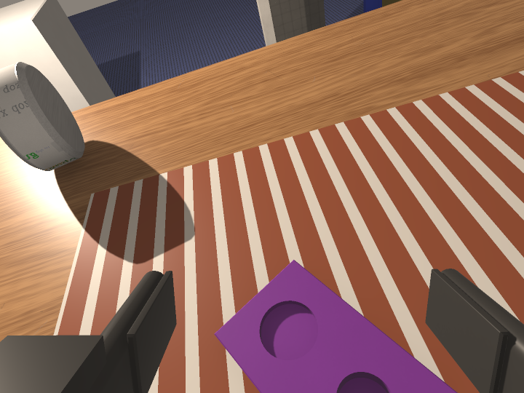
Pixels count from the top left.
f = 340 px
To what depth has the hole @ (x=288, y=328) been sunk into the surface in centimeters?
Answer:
Around 0.4 cm.
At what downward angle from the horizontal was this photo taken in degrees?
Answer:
Around 46 degrees.
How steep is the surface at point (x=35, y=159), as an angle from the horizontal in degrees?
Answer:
Around 73 degrees.
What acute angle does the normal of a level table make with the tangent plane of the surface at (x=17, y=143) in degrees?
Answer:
Around 7 degrees.
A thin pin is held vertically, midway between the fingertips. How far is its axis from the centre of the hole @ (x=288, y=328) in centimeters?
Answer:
Around 2.0 cm.
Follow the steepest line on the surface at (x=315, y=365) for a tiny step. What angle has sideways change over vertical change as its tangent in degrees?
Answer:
Around 90 degrees.
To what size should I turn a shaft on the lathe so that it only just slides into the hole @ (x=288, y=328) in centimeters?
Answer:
Around 2.7 cm.
